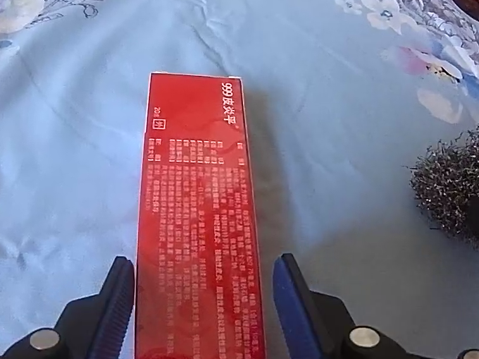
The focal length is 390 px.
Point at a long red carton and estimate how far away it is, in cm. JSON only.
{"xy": [200, 245], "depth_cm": 12.6}
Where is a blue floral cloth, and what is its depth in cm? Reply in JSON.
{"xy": [273, 24], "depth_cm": 23.2}
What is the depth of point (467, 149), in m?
0.153
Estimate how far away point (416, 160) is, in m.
0.189
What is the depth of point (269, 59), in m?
0.215
